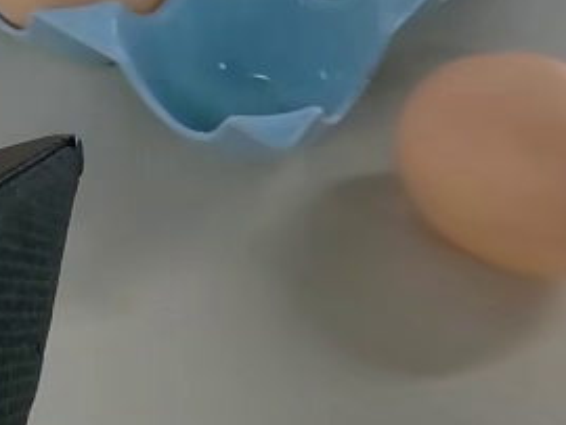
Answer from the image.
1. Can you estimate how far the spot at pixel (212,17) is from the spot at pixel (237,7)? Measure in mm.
6 mm.
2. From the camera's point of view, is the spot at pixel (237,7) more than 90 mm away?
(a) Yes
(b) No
(a) Yes
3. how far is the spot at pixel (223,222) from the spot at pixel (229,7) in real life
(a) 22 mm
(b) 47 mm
(b) 47 mm
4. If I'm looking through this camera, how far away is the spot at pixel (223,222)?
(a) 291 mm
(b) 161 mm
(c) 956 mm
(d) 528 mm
(b) 161 mm
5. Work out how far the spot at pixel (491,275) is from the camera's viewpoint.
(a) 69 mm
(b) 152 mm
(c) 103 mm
(b) 152 mm
